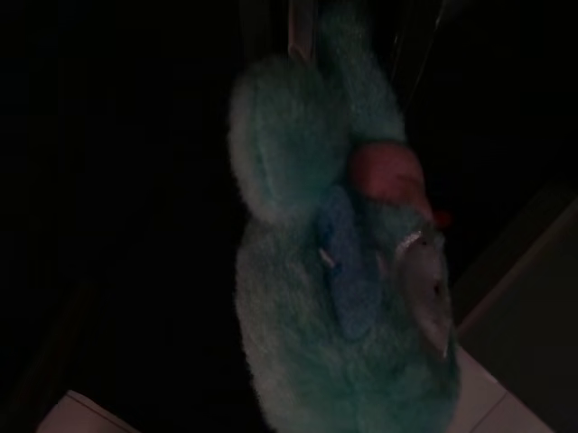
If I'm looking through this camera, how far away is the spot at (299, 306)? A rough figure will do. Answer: 7 centimetres
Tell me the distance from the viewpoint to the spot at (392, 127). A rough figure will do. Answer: 8 centimetres
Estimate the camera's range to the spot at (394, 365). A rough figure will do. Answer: 7 centimetres
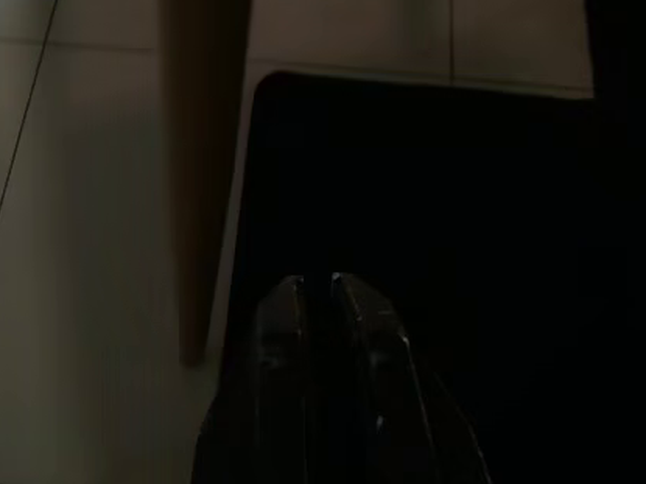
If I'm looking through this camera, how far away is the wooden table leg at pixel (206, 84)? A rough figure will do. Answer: 34 centimetres
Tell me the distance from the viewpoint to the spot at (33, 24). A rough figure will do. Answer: 90 centimetres
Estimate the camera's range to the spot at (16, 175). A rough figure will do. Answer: 83 centimetres
